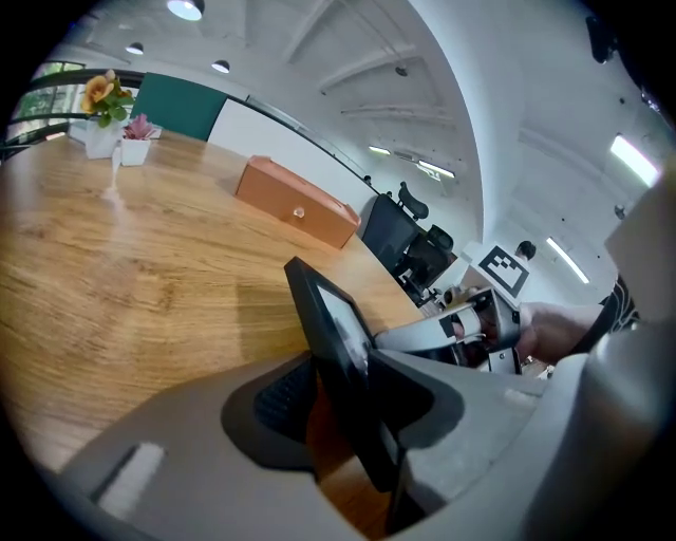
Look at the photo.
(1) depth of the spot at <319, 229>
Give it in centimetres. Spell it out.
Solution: Thirty-one centimetres.
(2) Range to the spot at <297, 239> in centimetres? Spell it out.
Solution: Twenty-seven centimetres.
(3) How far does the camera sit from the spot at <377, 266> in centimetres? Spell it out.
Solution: Forty-three centimetres.
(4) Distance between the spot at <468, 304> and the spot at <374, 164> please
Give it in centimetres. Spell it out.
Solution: Six hundred twenty-one centimetres.
